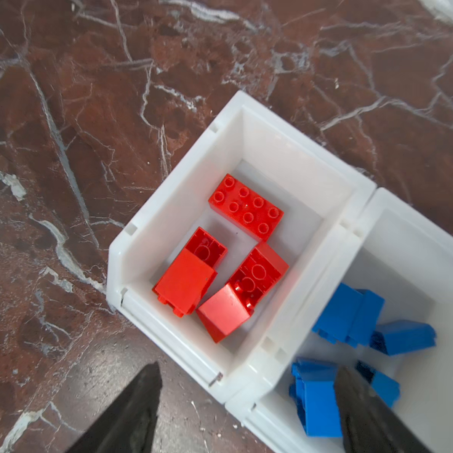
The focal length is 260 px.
Prompt: Trading the positions of the blue lego near <387, 388> and the small red studded plastic brick near <234, 201>, which of them, the blue lego near <387, 388> or the small red studded plastic brick near <234, 201>, moves to the right?
Response: the small red studded plastic brick

Prompt: If the picture were rotated 90 degrees to the left, would the small red studded plastic brick near <234, 201> sit below or above the blue lego near <387, 388>?
Response: below

Prompt: If a short strip of tape had to go all the way around its width, which is it more likely to reach around, the small red studded plastic brick near <234, 201> or the white plastic end bin near <250, 145>?
Response: the small red studded plastic brick

Prompt: With a close-up lens at one fixed working distance, which of the white plastic end bin near <250, 145> or the small red studded plastic brick near <234, 201> would take less scanning to image completely?
Response: the small red studded plastic brick

